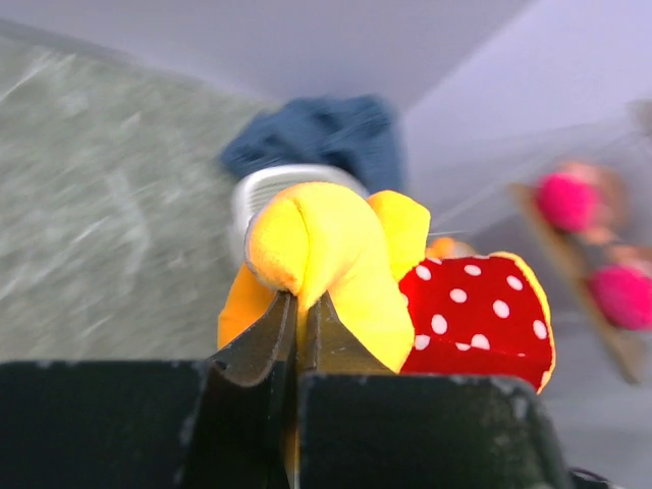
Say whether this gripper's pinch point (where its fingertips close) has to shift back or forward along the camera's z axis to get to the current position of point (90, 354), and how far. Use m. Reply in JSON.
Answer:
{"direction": "forward", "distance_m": 0.191}

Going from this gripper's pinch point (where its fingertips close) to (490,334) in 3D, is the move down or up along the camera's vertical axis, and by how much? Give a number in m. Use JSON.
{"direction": "down", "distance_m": 0.020}

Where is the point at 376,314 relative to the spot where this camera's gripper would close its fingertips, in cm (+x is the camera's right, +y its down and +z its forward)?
(2.6, 0.8, 0.4)

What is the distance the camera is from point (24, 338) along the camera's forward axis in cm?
31.6

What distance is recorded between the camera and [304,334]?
100 mm

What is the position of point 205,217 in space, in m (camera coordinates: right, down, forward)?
(-0.145, -0.036, 0.484)

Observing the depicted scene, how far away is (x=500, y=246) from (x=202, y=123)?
0.64 metres

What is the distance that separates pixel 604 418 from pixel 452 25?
30.86 inches

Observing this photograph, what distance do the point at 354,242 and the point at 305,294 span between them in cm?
3.3

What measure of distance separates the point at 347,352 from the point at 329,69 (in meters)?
0.71

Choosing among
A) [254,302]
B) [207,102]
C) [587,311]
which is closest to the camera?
[254,302]

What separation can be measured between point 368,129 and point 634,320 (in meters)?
0.48

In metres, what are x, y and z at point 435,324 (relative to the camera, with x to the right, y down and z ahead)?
(0.047, 0.033, 0.168)

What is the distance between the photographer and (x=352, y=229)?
0.492 feet

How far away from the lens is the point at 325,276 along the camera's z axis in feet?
0.43

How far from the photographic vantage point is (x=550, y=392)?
0.80 meters

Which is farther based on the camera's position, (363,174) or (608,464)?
(608,464)

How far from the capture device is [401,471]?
0.095ft

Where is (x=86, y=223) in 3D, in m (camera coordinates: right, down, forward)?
(-0.234, -0.023, 0.388)

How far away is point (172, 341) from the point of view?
1.281 ft

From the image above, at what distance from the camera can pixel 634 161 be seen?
0.67 metres

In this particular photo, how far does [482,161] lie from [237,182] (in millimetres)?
557

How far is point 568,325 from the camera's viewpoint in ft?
2.52

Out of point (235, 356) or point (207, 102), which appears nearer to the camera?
point (235, 356)

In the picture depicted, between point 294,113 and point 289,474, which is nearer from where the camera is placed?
point 289,474

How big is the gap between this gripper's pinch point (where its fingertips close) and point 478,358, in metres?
0.08

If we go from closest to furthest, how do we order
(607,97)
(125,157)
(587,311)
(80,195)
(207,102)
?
1. (80,195)
2. (125,157)
3. (587,311)
4. (207,102)
5. (607,97)
